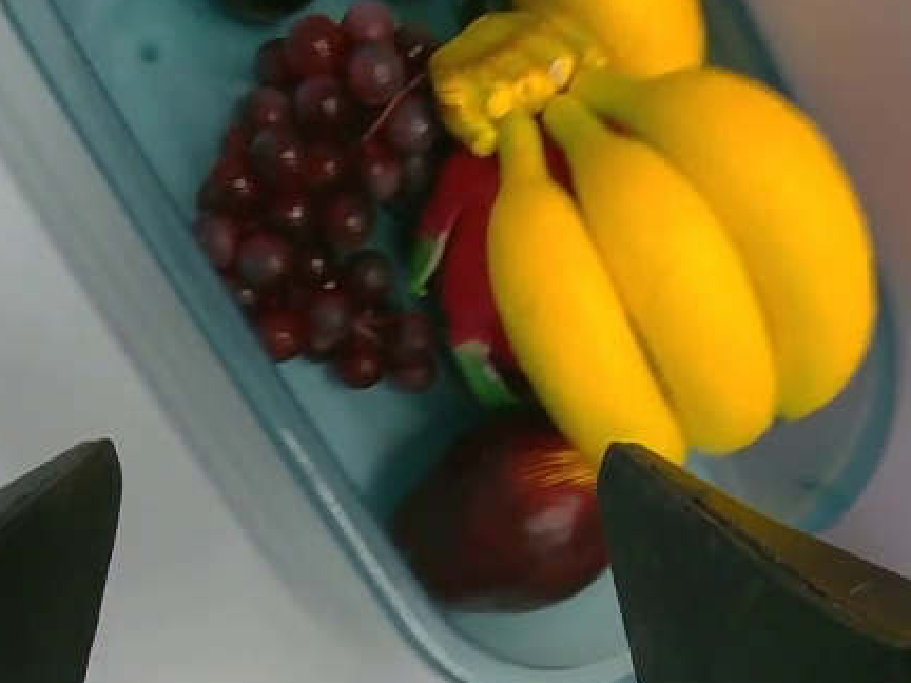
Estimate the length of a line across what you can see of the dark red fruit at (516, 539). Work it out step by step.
Physical size ≈ 7.0 cm
Opposite edges: (447, 452), (564, 599)
Size in pixels = √((564 − 447)² + (599 − 452)²) = 188 px
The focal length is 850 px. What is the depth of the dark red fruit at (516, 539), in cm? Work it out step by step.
Depth = focal length × physical size ÷ size in pixels = 850 × 7.0 ÷ 188 = 31.6 cm
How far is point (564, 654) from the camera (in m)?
0.337
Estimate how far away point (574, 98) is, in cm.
29.4
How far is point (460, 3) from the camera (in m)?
0.352
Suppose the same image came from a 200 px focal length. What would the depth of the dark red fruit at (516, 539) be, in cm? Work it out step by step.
Depth = focal length × physical size ÷ size in pixels = 200 × 7.0 ÷ 188 = 7.4 cm
